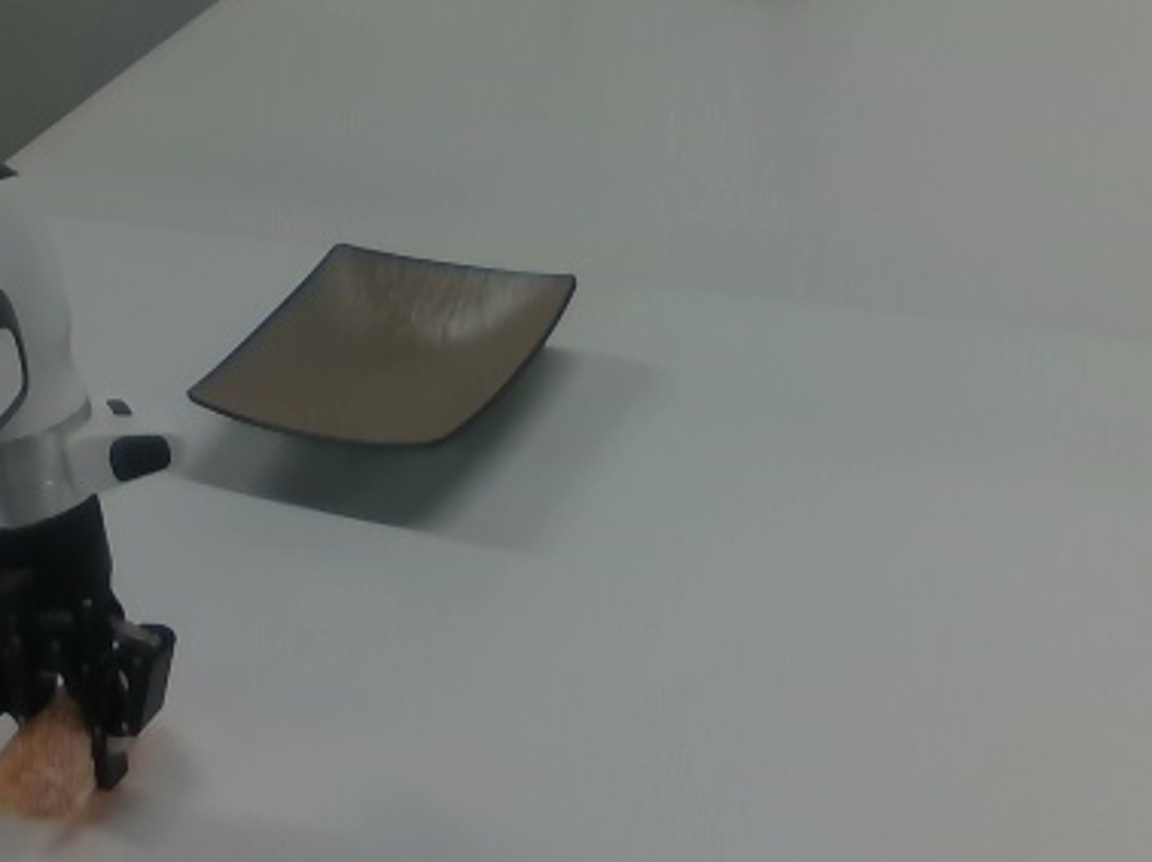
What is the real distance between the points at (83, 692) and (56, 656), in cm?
2.5
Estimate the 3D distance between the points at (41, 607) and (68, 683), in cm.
5.8
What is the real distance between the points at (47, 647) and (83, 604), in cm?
3.3
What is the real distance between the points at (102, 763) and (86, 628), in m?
0.087
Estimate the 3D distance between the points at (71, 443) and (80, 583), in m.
0.080
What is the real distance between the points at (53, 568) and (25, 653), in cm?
7.2
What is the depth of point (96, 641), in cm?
97.1
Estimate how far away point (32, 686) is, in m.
1.002
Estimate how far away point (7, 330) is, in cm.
86.3
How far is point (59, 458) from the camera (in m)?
0.924
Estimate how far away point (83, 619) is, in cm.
96.8
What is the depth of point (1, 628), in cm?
99.5
